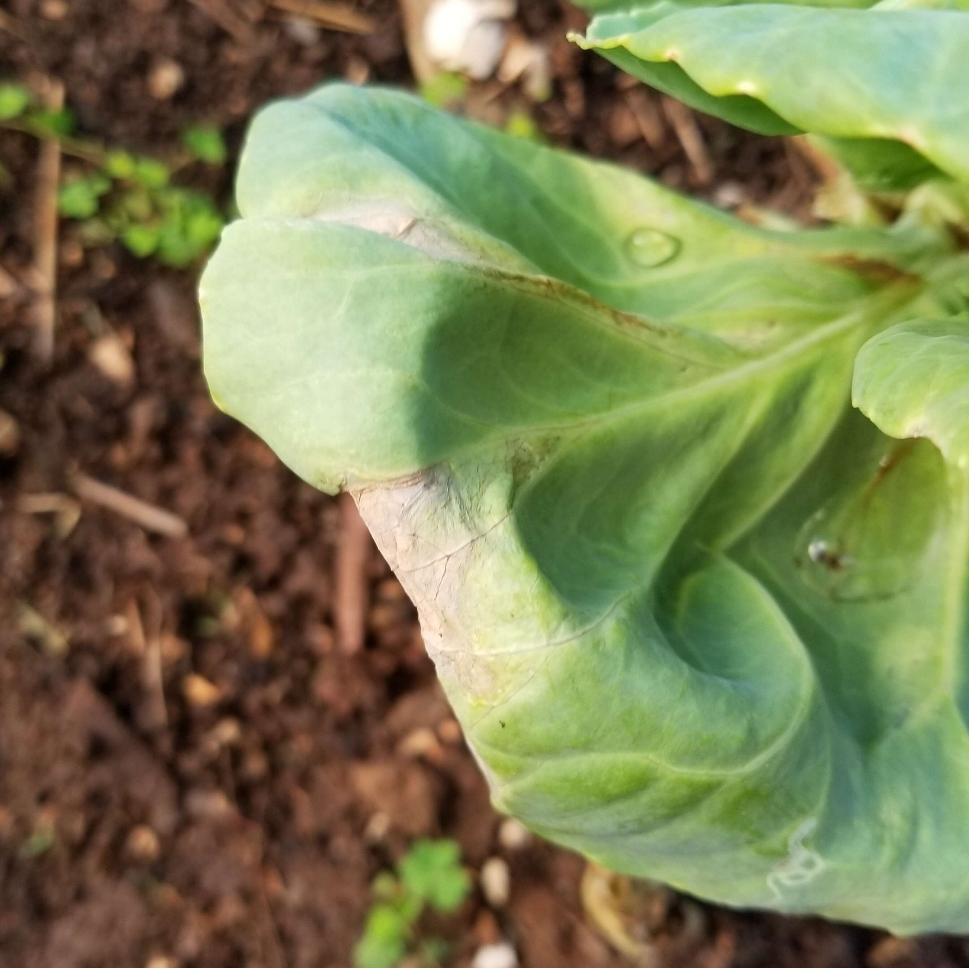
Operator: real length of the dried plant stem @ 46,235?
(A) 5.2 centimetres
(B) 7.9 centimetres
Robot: (A) 5.2 centimetres
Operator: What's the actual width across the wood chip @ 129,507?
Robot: 0.4 centimetres
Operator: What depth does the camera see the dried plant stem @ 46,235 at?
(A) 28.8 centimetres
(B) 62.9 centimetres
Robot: (A) 28.8 centimetres
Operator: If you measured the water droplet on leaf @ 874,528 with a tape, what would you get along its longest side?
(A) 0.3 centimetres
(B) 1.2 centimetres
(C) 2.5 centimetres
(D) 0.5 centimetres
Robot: (C) 2.5 centimetres
